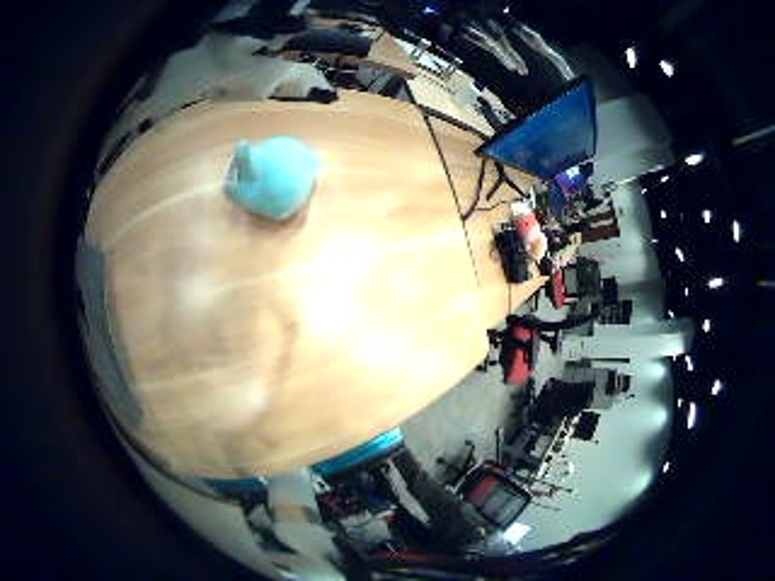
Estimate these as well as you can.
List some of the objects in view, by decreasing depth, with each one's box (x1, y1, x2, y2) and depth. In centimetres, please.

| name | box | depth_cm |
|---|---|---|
| red office chair | [545, 269, 567, 310] | 164.0 |
| red office chair | [499, 322, 540, 385] | 95.1 |
| red and white object | [511, 201, 547, 261] | 61.2 |
| black electronic device | [494, 225, 530, 283] | 54.6 |
| light blue plush toy | [225, 136, 320, 220] | 16.2 |

